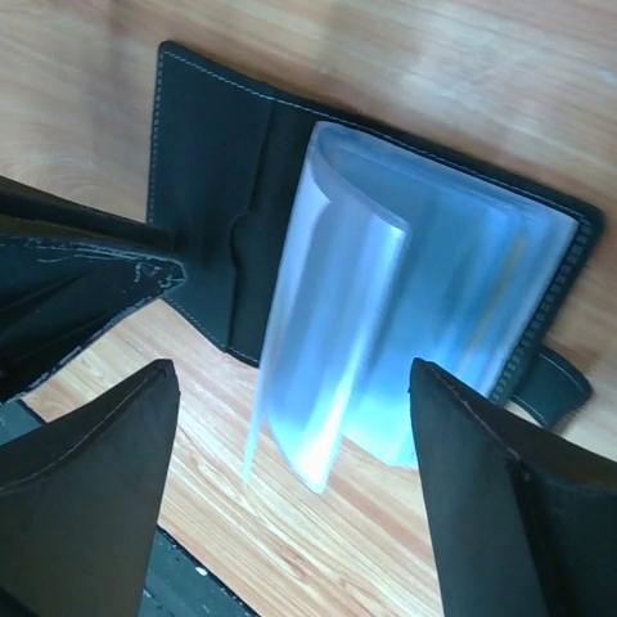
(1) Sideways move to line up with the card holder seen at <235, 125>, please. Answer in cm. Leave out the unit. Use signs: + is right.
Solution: -1.3
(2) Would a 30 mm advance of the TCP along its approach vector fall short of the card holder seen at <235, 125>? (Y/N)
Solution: Y
